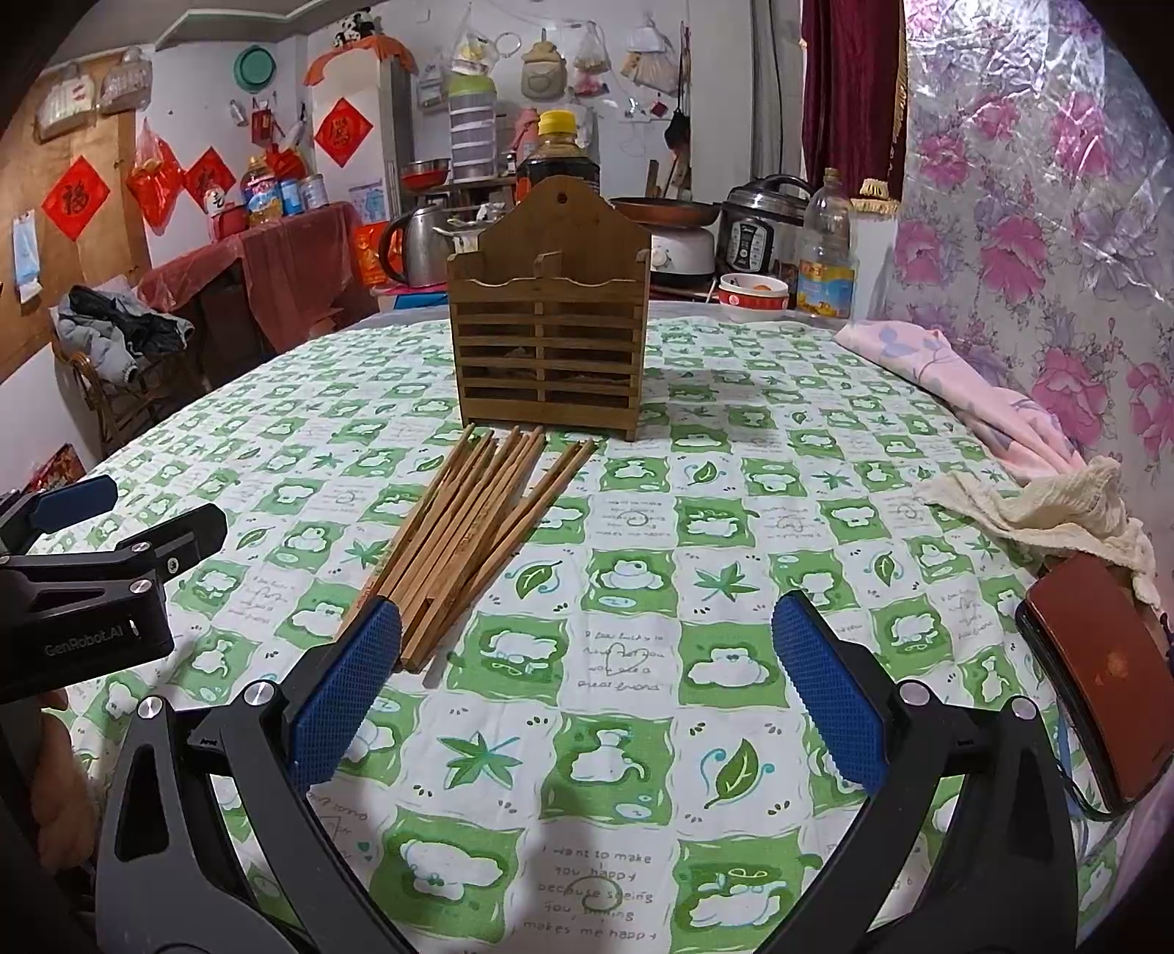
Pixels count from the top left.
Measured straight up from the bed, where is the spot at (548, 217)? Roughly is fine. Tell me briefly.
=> Its height is 16 centimeters.
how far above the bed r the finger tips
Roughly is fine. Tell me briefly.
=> The tips are 6 centimeters up.
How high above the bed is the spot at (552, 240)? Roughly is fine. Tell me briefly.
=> Its height is 14 centimeters.
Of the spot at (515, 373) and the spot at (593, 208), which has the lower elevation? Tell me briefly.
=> The spot at (515, 373) is lower.
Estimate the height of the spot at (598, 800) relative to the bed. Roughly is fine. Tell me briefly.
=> It's 0 centimeters up.
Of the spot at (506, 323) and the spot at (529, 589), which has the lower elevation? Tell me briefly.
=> It's the spot at (529, 589).
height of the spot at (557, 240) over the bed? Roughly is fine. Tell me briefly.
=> It's 14 centimeters up.
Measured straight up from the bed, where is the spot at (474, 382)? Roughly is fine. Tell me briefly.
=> Its height is 4 centimeters.
